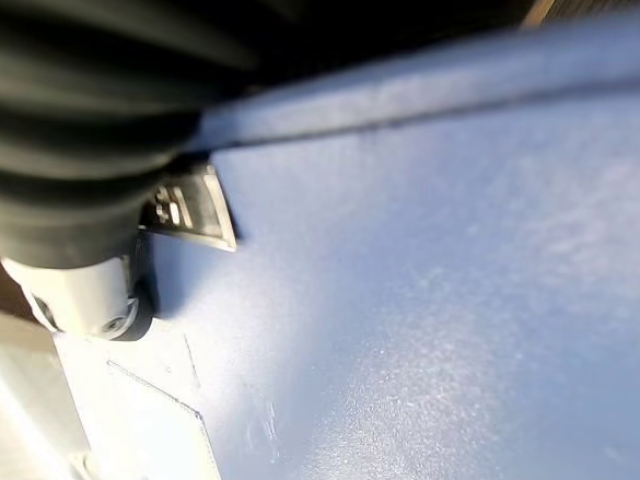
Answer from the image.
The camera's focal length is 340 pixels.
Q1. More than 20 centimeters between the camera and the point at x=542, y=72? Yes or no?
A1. no

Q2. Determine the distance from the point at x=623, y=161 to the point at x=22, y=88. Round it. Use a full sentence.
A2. From the point at x=623, y=161 to the point at x=22, y=88 it is 15 centimeters.

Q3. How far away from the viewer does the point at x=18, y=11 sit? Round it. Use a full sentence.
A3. The distance from the camera to the point at x=18, y=11 is 6 centimeters.

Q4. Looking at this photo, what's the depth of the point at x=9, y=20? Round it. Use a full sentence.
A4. The photo places the point at x=9, y=20 at a depth of 6 centimeters.

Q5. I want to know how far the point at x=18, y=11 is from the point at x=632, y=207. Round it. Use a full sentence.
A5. As the crow flies, the point at x=18, y=11 to the point at x=632, y=207 is 14 centimeters.

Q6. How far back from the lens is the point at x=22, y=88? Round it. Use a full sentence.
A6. The point at x=22, y=88 is at a depth of 8 centimeters.

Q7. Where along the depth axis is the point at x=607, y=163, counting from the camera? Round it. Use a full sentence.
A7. The point at x=607, y=163 sits 9 centimeters from the camera.

